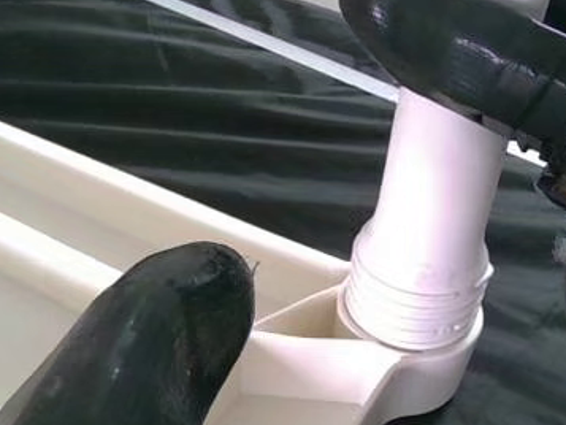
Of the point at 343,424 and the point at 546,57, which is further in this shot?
the point at 343,424

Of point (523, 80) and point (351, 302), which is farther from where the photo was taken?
point (351, 302)

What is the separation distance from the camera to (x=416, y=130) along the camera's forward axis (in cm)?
18.5

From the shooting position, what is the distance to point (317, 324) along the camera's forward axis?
0.799 ft

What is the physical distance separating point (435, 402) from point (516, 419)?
0.112ft

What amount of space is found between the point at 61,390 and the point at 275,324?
176 mm

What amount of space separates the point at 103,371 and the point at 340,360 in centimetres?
17.0

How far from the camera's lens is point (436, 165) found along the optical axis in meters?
0.189

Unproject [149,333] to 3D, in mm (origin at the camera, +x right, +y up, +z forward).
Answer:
(-15, -14, 73)

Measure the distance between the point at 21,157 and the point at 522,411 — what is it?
249 mm

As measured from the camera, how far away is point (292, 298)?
26.3cm

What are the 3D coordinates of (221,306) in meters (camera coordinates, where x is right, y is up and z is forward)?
(-0.008, -0.013, 0.090)

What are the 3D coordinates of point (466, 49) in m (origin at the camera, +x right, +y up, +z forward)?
(0.044, 0.039, 0.151)

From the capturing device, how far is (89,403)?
63 mm

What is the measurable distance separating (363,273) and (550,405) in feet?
0.334

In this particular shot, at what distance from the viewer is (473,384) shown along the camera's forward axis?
0.841 feet

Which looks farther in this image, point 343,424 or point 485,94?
point 343,424

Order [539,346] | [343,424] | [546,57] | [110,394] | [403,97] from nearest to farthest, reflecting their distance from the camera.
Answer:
1. [110,394]
2. [546,57]
3. [403,97]
4. [343,424]
5. [539,346]

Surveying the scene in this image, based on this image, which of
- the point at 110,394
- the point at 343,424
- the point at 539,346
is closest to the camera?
the point at 110,394

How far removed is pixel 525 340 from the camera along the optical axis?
10.91 inches

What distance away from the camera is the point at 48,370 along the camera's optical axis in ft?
0.227

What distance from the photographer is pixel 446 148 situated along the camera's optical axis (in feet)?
0.604
